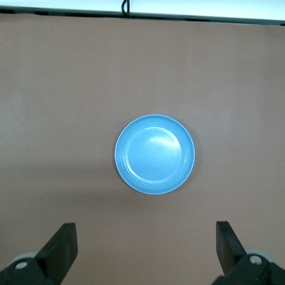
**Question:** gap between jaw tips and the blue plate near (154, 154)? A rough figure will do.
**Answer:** 0.44 m

